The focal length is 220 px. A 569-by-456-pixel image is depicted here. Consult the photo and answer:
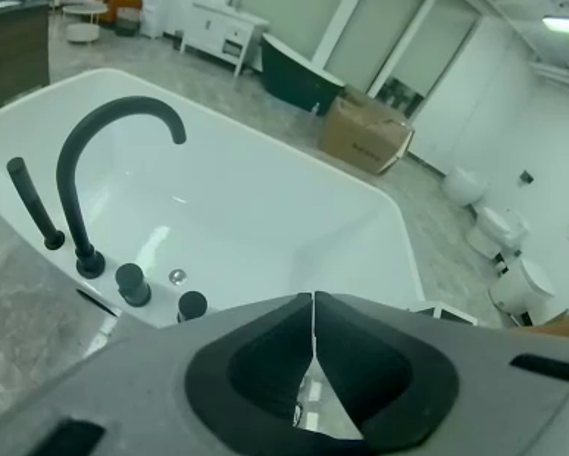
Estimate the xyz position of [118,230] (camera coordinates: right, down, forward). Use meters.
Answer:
(-0.687, 0.033, 0.832)

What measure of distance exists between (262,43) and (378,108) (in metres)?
1.74

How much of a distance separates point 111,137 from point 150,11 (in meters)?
3.47

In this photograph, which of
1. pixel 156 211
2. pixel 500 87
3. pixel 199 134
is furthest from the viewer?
pixel 500 87

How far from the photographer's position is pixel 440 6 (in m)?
1.70

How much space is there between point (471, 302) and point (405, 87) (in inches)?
121.53

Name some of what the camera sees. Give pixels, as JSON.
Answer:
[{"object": "faucet", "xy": [68, 174]}]

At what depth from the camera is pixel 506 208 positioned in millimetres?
2312

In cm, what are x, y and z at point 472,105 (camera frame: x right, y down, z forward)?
(300.0, -184.5, 245.1)

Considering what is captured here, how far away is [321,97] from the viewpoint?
2.48m

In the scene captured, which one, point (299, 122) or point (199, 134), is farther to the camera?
point (299, 122)

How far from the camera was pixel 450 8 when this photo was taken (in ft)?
5.47

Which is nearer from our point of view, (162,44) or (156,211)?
(156,211)

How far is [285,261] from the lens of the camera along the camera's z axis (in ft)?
3.52

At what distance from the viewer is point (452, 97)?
2500 millimetres

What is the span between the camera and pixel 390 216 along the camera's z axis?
0.89 metres

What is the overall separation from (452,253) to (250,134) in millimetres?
2247

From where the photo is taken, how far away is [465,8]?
158.4 centimetres
